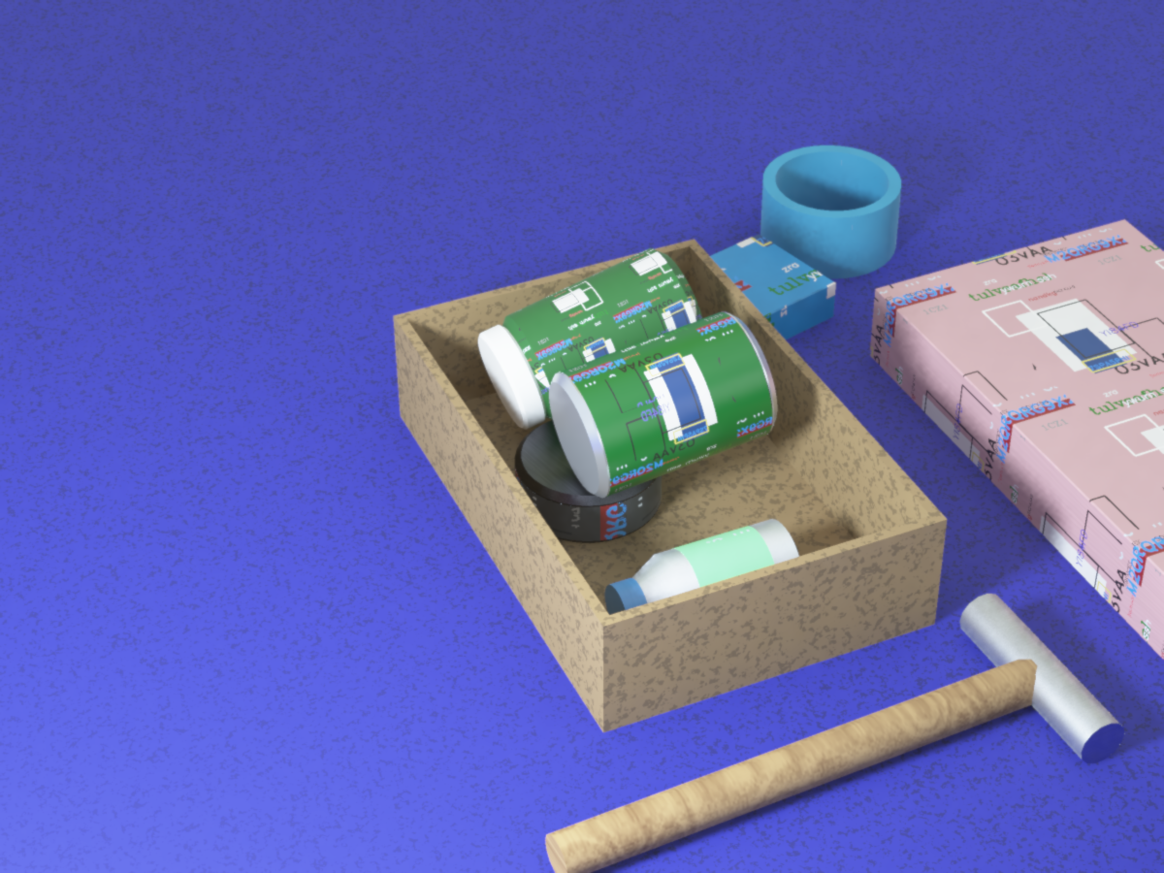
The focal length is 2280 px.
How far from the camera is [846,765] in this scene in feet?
3.768

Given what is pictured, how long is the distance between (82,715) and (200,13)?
0.795 m

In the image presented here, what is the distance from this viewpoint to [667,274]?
1.336 meters

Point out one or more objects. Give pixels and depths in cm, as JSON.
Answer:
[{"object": "hammer", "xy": [858, 745], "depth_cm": 115.0}, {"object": "can", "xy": [662, 404], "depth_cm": 124.2}]

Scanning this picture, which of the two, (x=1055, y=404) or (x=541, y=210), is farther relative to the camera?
(x=541, y=210)

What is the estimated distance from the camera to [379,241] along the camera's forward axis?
1.563m

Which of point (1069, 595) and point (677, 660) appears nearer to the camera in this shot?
point (677, 660)

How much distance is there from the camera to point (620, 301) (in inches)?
52.32

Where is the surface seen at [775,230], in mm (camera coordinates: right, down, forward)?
(129, -137, 1524)

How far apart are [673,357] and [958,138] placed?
0.502 metres

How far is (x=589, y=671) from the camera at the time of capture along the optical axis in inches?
46.65

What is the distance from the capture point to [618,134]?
65.92 inches

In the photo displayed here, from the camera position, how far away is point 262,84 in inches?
68.37

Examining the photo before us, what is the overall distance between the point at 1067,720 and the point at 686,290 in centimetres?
34.1

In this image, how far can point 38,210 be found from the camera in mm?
1597

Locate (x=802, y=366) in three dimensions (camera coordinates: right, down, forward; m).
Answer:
(0.127, -0.041, 1.317)

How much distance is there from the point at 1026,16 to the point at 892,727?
0.837m

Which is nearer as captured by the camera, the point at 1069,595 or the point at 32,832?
the point at 32,832
